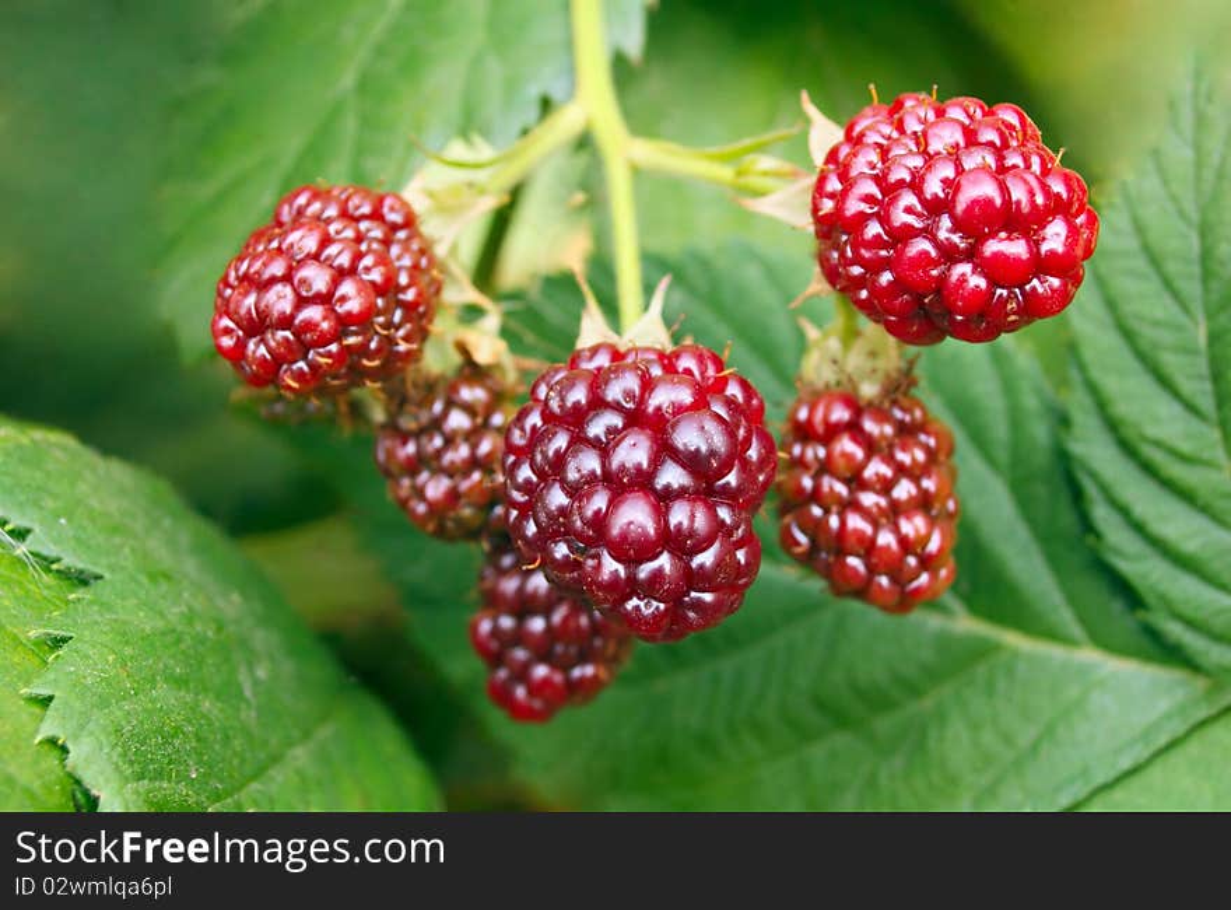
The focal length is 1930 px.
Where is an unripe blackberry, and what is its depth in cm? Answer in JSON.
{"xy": [641, 483], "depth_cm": 12.7}
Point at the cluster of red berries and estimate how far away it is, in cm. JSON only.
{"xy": [674, 417], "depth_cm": 12.7}
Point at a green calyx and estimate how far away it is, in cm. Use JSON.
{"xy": [852, 357], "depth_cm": 14.5}
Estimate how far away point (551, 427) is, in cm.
12.9
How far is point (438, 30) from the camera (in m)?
0.175
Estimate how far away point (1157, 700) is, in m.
0.162
